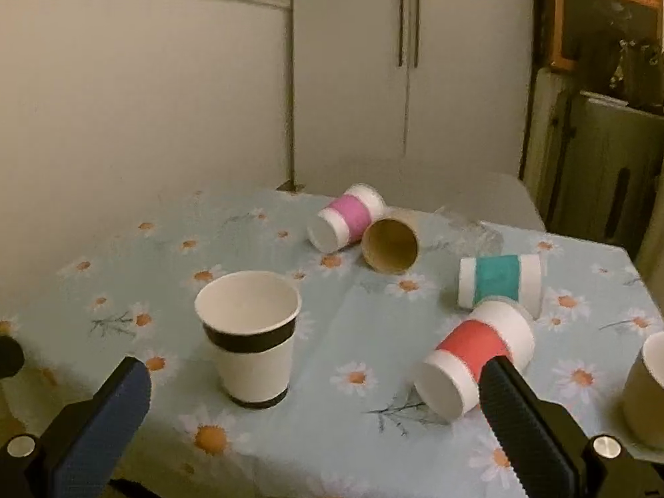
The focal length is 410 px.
How long is the black-and-white cup near (248, 311)? (Unit: centimeters) Leave out the unit.
10.5
